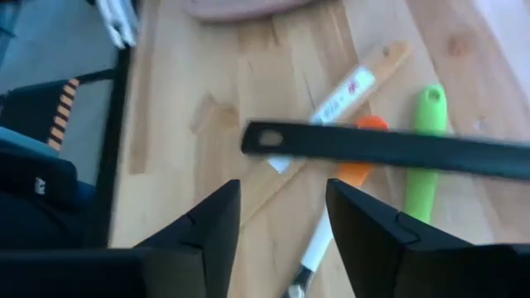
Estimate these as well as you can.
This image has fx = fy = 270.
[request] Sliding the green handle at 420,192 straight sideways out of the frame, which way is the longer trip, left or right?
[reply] left
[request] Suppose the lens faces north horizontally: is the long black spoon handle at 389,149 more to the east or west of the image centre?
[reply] east
